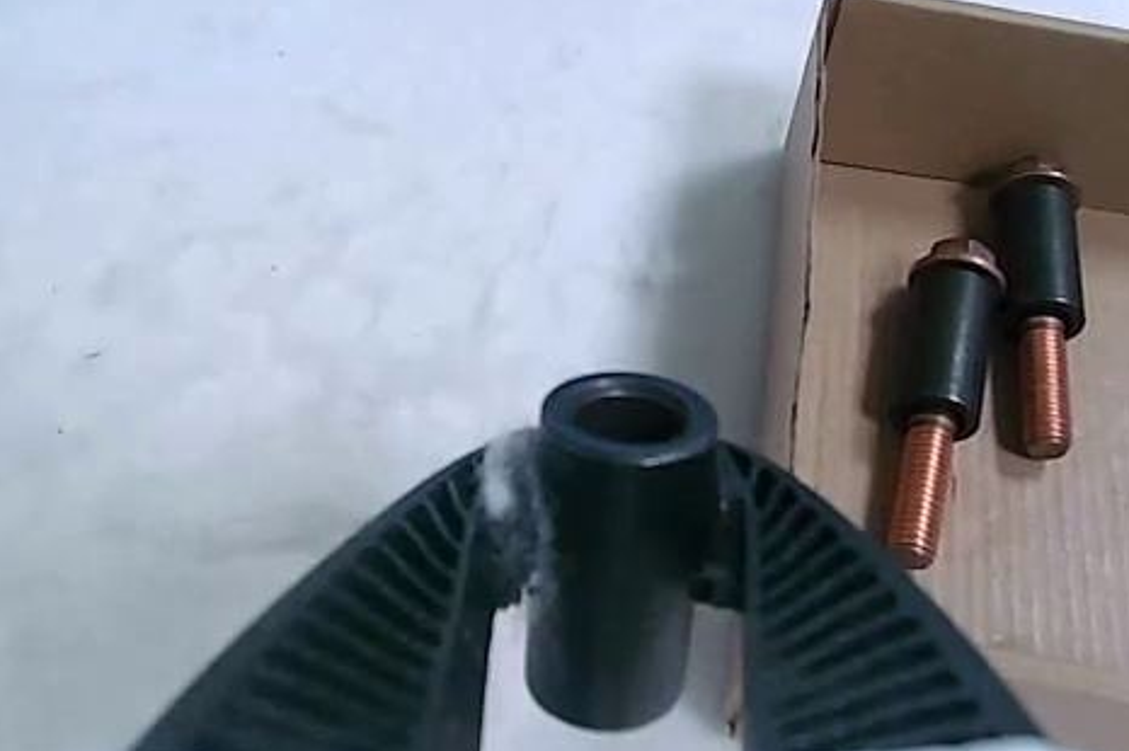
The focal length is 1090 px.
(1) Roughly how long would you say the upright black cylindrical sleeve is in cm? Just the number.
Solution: 4.1
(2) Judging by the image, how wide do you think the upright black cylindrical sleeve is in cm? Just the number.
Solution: 2.0
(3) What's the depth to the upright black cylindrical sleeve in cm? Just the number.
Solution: 11.9
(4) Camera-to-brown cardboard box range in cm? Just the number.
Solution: 23.9
